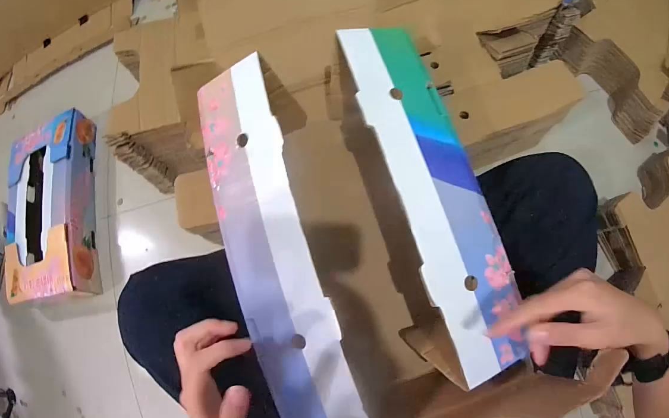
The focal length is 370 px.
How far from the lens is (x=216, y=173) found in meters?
0.363

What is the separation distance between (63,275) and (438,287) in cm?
64.8

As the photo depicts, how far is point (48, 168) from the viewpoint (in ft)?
2.000

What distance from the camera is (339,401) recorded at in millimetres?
290

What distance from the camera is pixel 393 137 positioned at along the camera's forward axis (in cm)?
33.2

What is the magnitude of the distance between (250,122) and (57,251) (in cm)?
52.5

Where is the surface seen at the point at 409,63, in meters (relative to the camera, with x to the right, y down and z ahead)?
(0.081, -0.159, 0.370)

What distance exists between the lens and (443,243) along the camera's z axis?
313 mm

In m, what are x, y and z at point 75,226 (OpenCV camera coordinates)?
(-0.517, 0.048, 0.591)

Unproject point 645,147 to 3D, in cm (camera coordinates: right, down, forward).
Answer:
(76.0, -13.1, 64.5)

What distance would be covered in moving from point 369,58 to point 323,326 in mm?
268

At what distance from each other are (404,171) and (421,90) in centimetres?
10.2

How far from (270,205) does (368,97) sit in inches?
5.48

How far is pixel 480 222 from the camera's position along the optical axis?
33.0cm

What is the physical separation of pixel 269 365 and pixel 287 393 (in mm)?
33

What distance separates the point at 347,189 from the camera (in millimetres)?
442

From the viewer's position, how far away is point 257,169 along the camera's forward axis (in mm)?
341

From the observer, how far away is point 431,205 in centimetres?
32.2
